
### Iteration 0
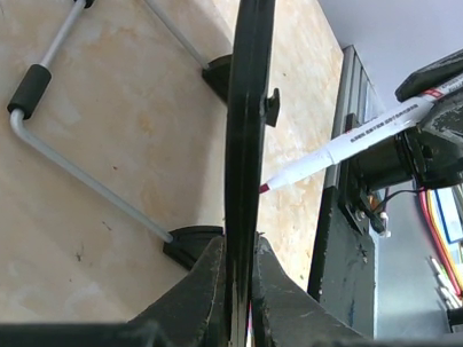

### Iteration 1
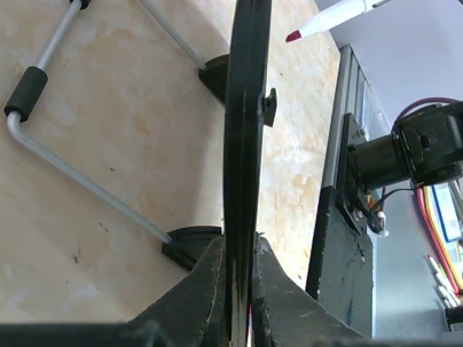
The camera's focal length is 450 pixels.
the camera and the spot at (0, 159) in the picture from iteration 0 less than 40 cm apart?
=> yes
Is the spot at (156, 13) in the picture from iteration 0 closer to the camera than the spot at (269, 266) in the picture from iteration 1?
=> no
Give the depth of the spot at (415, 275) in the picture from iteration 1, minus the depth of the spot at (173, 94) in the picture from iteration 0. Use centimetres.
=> 42.3 cm
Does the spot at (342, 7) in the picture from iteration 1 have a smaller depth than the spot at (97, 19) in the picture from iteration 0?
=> yes
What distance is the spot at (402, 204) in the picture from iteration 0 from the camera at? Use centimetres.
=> 78.9 cm
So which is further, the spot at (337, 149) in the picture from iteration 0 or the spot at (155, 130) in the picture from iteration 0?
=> the spot at (155, 130) in the picture from iteration 0
